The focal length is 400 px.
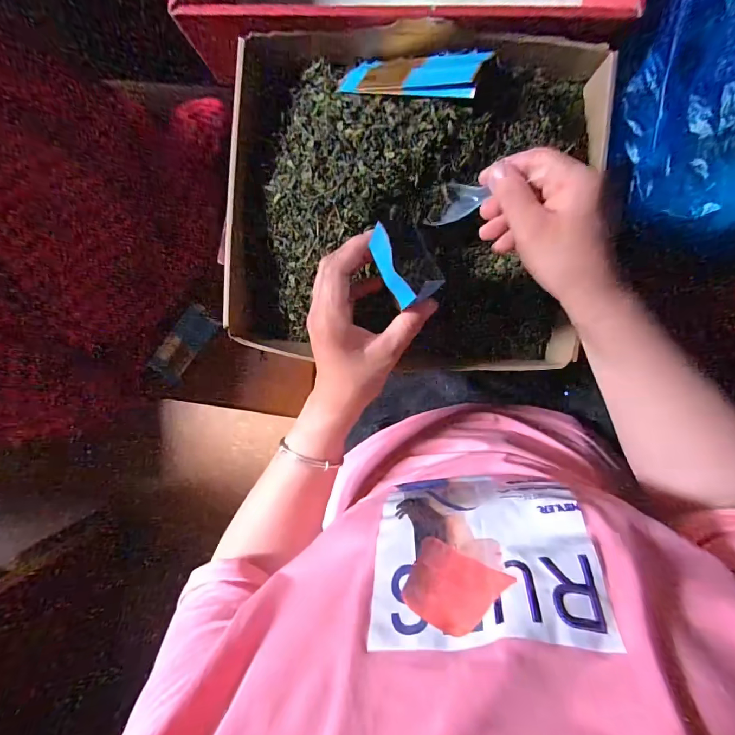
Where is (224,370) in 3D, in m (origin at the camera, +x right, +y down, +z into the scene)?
(-0.245, 0.005, 0.680)

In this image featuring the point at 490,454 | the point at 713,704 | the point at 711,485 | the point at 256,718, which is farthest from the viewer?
the point at 490,454

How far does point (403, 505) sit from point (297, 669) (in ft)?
0.378

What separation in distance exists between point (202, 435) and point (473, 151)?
98.6cm

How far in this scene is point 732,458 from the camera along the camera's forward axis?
27.5cm

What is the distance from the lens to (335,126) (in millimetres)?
345

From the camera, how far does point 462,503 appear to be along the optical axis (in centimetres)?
27.6

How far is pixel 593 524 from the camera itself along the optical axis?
239 mm

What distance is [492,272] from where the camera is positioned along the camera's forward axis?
40.0 centimetres

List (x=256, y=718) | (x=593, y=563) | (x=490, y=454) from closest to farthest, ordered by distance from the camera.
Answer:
(x=256, y=718)
(x=593, y=563)
(x=490, y=454)

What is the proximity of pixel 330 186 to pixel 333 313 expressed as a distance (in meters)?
0.125

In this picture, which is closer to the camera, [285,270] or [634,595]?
[634,595]

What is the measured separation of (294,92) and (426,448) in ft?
1.226

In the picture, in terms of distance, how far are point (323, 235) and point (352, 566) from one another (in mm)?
268

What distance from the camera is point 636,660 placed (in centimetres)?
18.0

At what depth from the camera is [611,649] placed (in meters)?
0.188

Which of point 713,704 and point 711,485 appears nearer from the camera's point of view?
point 713,704

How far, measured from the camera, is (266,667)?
0.214 meters

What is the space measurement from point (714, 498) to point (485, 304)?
24.1cm

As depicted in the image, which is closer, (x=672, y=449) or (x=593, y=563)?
(x=593, y=563)

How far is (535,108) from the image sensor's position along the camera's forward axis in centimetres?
33.0

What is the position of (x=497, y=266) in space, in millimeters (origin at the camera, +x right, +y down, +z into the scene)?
(129, -100, 395)

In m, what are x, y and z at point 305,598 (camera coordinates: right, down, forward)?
(-0.038, 0.144, 0.248)
